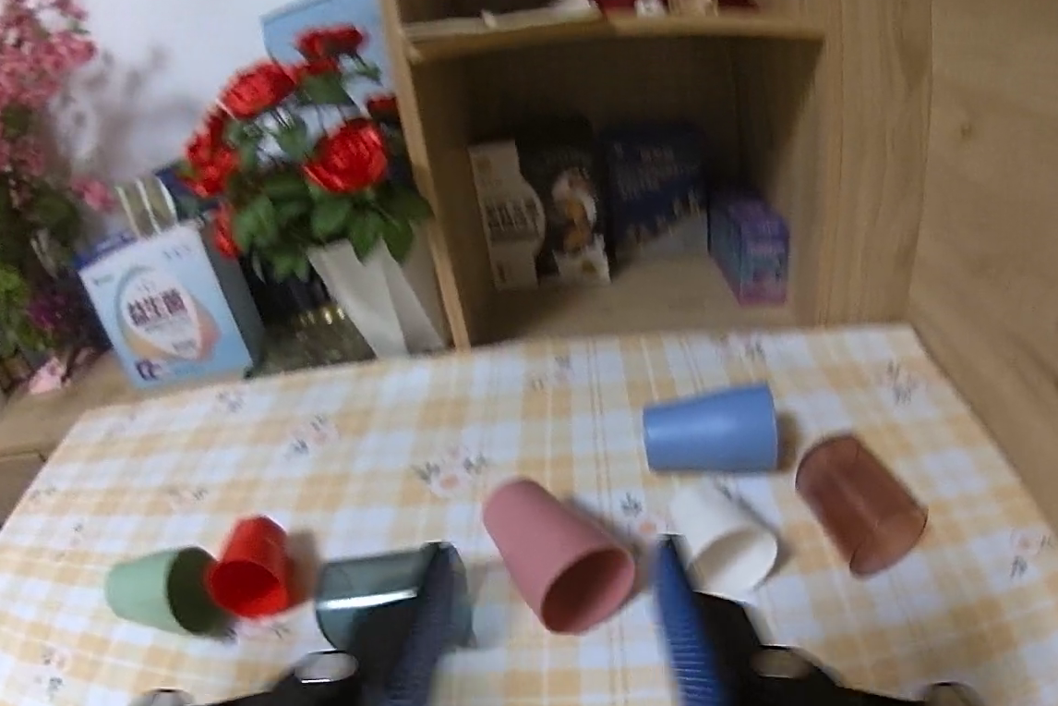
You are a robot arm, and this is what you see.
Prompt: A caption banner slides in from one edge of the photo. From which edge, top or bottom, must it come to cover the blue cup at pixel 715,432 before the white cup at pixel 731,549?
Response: Top.

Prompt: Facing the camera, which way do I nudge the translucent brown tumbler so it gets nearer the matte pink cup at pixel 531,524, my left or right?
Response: Right.

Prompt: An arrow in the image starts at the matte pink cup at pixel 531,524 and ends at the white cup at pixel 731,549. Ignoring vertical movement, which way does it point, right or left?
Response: Right.

